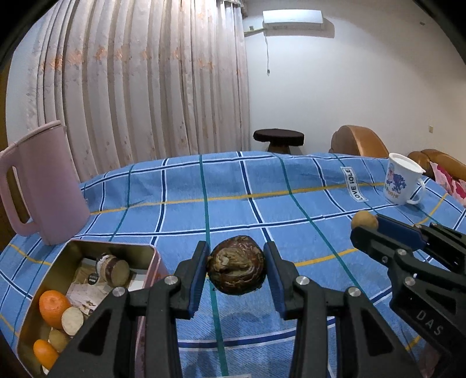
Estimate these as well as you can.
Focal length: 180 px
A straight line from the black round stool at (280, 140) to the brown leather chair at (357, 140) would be 97 cm long.
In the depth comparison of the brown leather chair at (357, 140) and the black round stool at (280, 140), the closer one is the brown leather chair.
